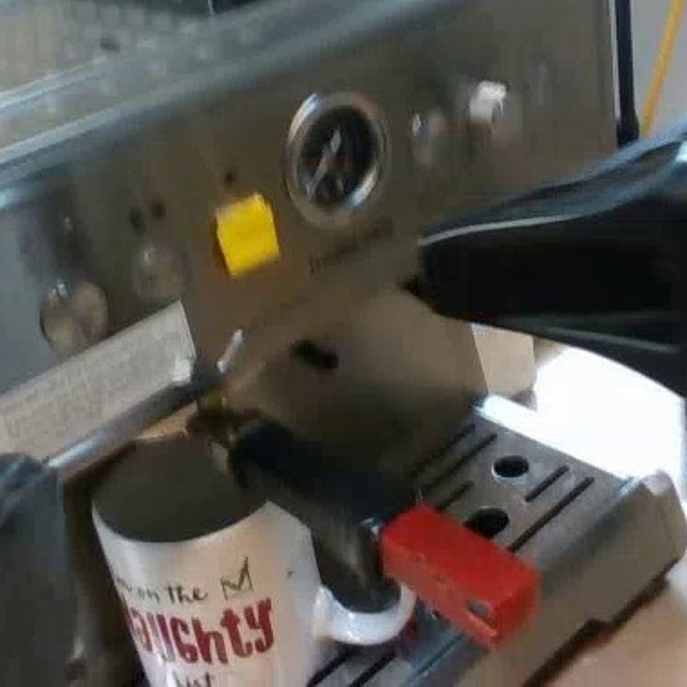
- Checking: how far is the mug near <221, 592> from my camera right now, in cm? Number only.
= 41.4
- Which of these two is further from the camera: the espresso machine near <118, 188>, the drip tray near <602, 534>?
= drip tray
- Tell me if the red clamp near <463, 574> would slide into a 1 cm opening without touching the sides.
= No
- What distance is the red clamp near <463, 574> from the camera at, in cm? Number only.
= 30.6
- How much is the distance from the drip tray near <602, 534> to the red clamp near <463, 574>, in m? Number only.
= 0.224
